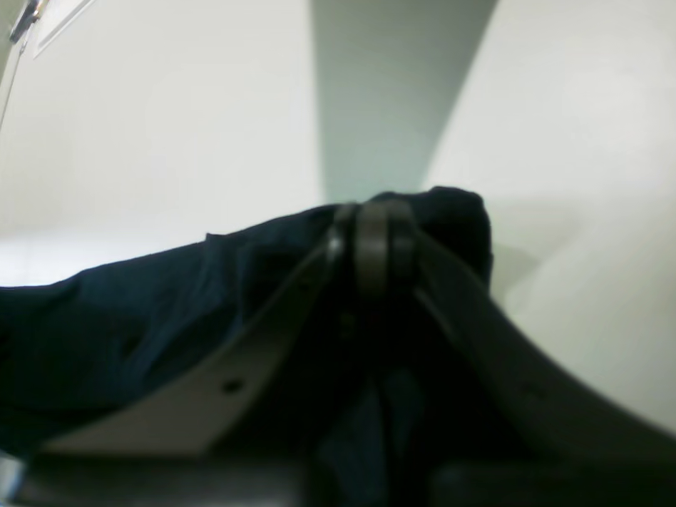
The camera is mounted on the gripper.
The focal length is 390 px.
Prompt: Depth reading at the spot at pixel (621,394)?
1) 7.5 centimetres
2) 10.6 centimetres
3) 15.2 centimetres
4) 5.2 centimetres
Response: 3) 15.2 centimetres

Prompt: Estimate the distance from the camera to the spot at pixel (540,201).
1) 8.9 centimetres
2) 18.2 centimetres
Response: 2) 18.2 centimetres

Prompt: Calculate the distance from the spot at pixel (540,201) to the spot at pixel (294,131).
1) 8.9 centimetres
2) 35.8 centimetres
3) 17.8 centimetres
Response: 3) 17.8 centimetres

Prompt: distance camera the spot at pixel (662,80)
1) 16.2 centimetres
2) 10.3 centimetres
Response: 1) 16.2 centimetres

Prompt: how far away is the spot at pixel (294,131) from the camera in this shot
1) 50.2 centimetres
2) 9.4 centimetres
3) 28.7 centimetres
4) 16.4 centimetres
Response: 3) 28.7 centimetres

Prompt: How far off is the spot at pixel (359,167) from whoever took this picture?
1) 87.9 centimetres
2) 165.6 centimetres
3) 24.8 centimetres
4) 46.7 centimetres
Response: 3) 24.8 centimetres

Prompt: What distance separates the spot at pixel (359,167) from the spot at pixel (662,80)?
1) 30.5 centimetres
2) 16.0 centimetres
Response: 2) 16.0 centimetres

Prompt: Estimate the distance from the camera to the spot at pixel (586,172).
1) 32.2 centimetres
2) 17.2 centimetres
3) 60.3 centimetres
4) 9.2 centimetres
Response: 2) 17.2 centimetres

